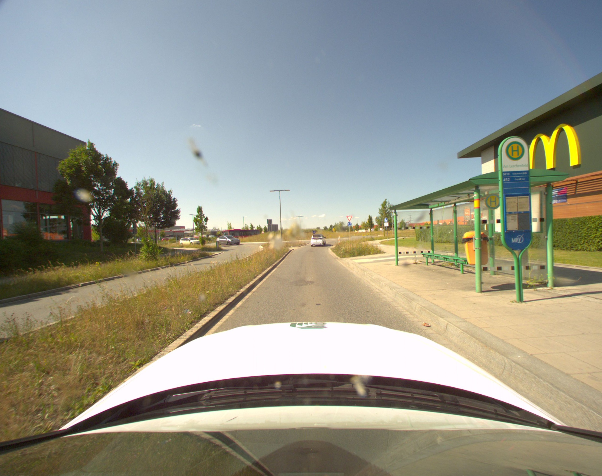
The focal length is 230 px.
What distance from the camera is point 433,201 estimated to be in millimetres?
7848

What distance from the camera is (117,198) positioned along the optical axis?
20368 mm

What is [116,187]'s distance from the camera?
18546 mm

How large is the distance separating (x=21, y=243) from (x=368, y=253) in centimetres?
2058

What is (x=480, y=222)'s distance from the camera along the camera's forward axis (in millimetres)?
4820

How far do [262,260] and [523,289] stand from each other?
9.69 metres

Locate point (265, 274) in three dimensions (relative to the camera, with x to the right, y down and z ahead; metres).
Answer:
(-1.61, 1.53, 9.14)

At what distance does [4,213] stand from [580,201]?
4189cm

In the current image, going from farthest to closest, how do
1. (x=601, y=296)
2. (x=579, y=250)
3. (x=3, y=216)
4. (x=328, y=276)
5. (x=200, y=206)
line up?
(x=200, y=206) > (x=3, y=216) > (x=579, y=250) > (x=328, y=276) > (x=601, y=296)

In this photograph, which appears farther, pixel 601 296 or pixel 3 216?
pixel 3 216

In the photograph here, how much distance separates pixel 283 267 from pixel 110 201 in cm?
1665

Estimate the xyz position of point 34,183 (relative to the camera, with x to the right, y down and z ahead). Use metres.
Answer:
(-23.99, -4.64, 19.97)

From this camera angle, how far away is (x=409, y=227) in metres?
9.37

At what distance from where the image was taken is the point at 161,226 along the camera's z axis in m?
27.2

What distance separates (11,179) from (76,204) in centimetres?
697

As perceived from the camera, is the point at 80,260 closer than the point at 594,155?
No

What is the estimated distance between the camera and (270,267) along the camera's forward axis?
1067 cm

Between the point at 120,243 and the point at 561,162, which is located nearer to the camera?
the point at 561,162

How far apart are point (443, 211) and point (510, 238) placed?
7.69 metres

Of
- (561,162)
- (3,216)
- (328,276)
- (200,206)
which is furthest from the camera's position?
(200,206)

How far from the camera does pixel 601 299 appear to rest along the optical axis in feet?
12.6

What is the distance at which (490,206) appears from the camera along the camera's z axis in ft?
15.4

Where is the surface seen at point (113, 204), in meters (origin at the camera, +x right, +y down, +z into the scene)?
(-15.86, -2.63, 18.67)
